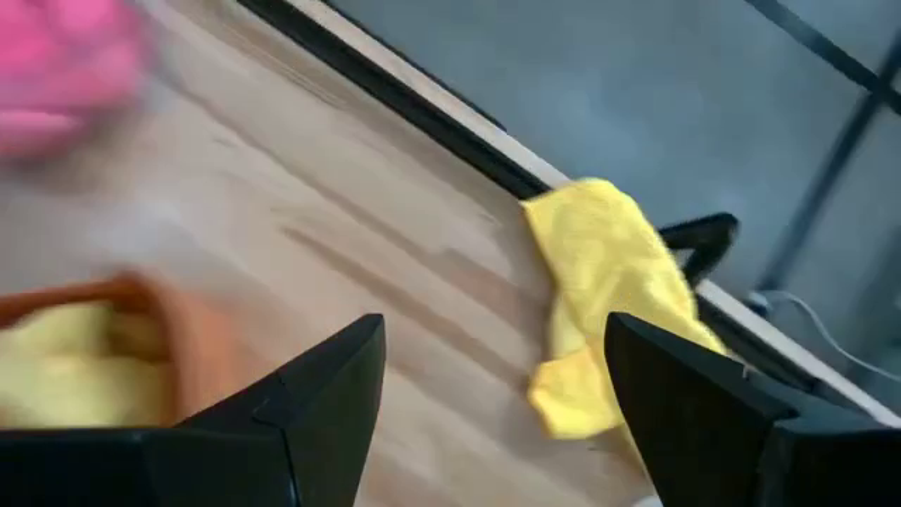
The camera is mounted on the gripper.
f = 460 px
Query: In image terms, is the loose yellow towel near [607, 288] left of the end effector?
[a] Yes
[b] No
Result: [b]
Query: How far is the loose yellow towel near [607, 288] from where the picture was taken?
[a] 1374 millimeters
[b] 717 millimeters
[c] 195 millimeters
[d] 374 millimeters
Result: [d]
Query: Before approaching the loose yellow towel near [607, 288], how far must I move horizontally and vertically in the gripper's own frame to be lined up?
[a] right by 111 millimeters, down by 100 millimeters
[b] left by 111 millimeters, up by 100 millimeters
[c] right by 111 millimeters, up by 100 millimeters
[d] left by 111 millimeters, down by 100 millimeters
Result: [a]
